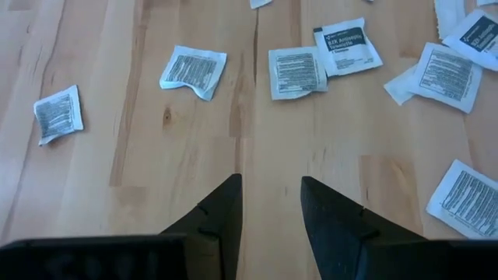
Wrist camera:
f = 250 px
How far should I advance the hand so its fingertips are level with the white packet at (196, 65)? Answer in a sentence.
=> Counting only the direction the gripper points, the white packet at (196, 65) is ahead of the jaw tips by 0.162 meters.
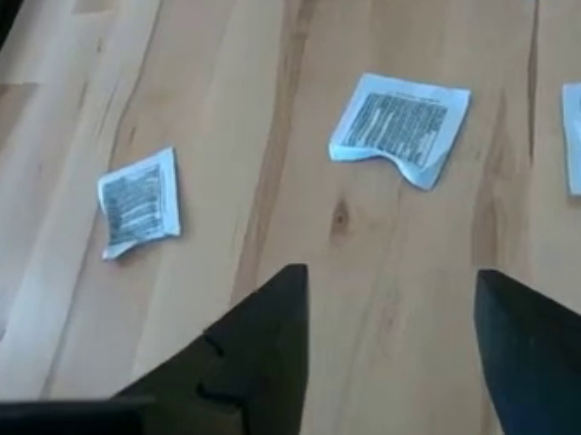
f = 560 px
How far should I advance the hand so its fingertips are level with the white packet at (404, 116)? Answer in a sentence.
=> Counting only the direction the gripper points, the white packet at (404, 116) is ahead of the jaw tips by 0.169 meters.
